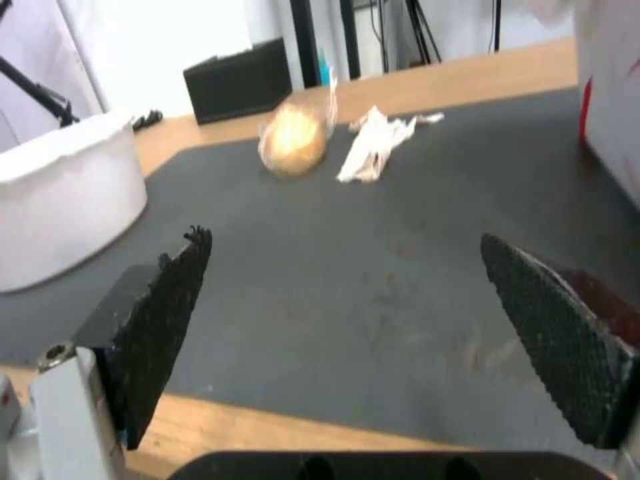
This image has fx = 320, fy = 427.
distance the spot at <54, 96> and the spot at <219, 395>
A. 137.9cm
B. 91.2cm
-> B
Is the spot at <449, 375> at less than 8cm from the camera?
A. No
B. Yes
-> A
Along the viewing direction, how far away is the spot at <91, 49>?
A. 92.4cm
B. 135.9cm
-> A
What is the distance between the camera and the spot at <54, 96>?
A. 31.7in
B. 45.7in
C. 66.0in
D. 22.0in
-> A
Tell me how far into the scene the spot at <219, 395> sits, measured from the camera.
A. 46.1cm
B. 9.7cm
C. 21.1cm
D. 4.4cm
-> C
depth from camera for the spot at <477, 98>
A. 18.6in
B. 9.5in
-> A
